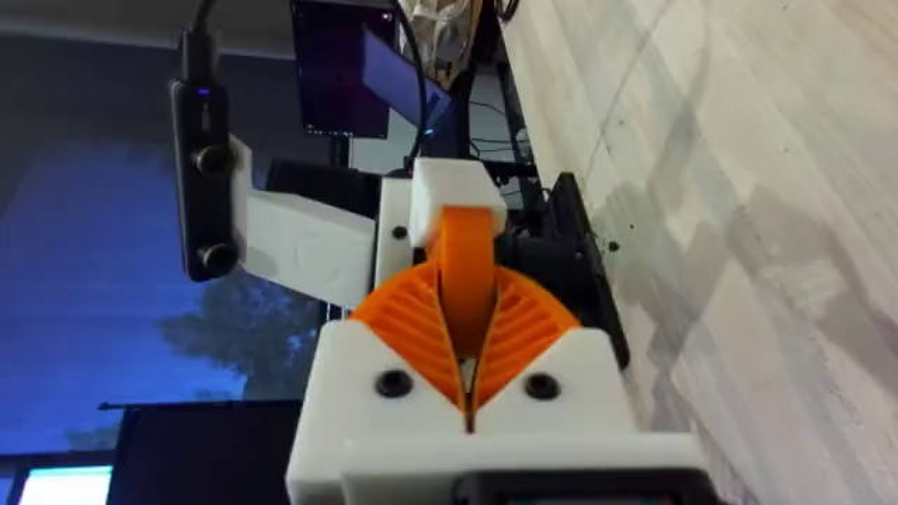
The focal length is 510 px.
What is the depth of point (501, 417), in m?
0.126
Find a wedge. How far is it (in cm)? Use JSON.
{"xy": [466, 267], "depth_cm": 17.2}
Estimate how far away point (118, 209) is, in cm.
214.9
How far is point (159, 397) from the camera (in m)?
1.816
